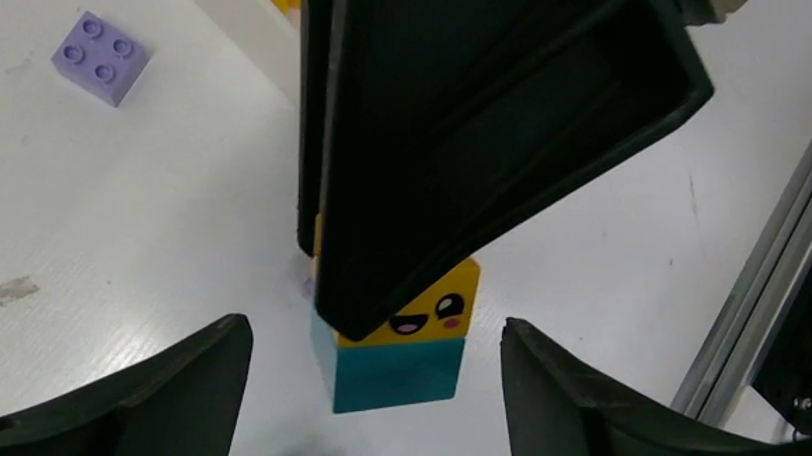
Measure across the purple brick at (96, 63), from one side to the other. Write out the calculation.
Physical size ≈ 3.3 cm
Edge pixels: (82, 86), (118, 31)
Size in pixels = √((118 − 82)² + (86 − 31)²) = 66 px
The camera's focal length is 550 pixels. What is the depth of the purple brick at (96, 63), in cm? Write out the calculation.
Distance from the camera = focal length × physical size ÷ size in pixels = 550 × 3.3 ÷ 66 = 27.5 cm
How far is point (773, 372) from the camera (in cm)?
42.1
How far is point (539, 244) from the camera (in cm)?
37.0
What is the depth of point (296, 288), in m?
0.318
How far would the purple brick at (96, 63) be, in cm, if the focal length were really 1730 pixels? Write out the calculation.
Distance from the camera = focal length × physical size ÷ size in pixels = 1730 × 3.3 ÷ 66 = 86.5 cm
